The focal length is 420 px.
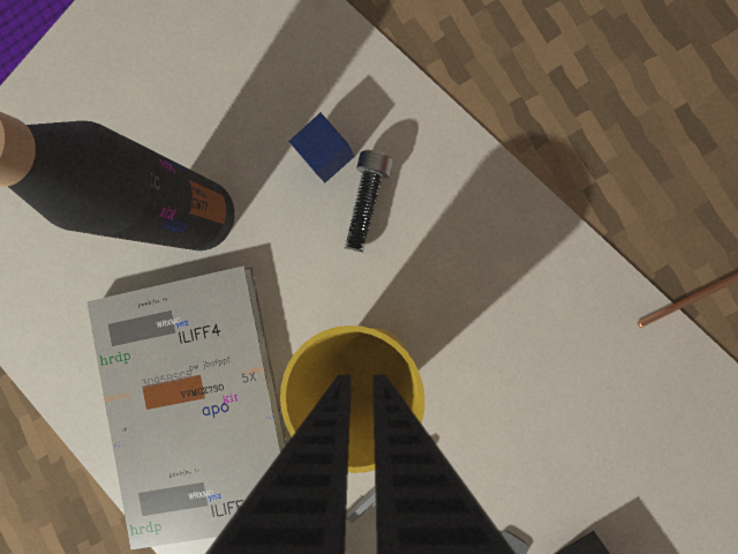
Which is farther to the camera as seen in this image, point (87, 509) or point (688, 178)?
point (87, 509)

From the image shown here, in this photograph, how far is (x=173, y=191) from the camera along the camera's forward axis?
249 millimetres

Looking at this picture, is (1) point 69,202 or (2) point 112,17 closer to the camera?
(1) point 69,202

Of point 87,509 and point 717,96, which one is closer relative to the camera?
point 717,96

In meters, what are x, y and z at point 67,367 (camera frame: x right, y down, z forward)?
(-0.249, 0.075, 0.346)

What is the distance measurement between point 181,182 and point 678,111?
0.339 metres

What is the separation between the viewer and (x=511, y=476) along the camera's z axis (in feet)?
0.988

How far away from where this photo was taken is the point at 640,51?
0.298m

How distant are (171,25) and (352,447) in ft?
1.154

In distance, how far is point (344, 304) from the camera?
31.9 centimetres

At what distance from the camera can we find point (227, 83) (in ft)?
1.097

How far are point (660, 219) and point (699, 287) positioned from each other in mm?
54

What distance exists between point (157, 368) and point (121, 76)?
24.0cm

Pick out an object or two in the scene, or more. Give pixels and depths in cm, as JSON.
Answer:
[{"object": "bottle", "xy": [111, 185], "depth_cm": 20.6}, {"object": "cup", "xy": [361, 364], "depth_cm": 31.2}, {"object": "block", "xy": [322, 148], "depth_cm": 29.2}, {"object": "bolt", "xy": [367, 194], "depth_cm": 29.9}, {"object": "book", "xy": [187, 402], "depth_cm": 31.6}]

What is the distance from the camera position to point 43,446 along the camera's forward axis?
1.146 feet

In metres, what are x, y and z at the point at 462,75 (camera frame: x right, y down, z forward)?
(0.070, -0.150, 0.313)

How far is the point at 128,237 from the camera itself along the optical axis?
24.5cm

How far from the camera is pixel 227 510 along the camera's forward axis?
1.018ft
